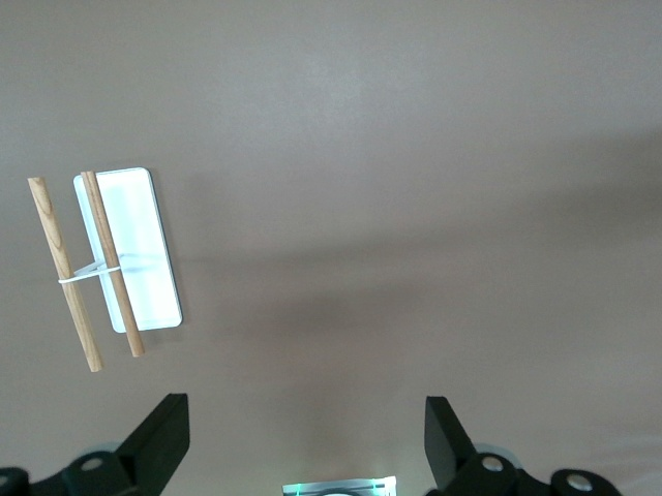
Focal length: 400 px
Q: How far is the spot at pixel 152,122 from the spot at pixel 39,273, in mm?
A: About 287 mm.
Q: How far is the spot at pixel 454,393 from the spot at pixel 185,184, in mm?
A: About 524 mm.
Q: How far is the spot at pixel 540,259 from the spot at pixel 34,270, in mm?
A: About 751 mm.
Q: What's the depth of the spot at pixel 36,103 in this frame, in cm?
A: Estimated at 53.4 cm.
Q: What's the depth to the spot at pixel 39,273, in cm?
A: About 59.1 cm.
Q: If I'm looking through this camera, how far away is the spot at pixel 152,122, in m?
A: Roughly 0.541 m from the viewpoint.
